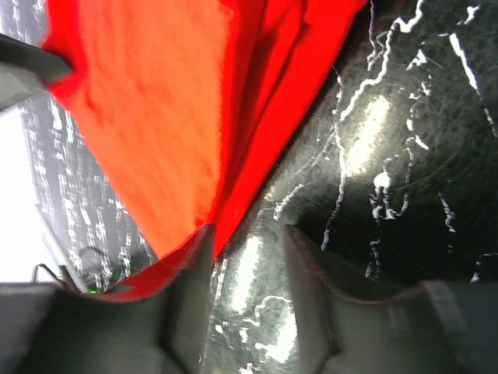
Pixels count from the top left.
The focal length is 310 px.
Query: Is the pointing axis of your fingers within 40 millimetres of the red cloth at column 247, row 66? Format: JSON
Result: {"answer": false}
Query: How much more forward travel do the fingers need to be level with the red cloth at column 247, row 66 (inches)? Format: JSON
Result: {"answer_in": 1.4}
